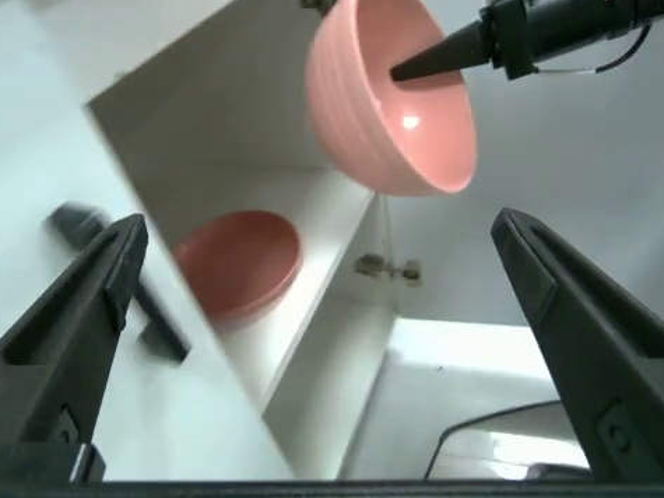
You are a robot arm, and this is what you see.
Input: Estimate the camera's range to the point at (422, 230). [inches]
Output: roughly 27 inches
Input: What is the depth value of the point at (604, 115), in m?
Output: roughly 0.52 meters
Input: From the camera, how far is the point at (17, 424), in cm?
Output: roughly 6 centimeters
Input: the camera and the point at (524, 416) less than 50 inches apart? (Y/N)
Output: Y
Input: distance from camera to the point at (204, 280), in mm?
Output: roughly 511 millimeters
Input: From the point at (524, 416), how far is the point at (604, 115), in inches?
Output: roughly 19 inches
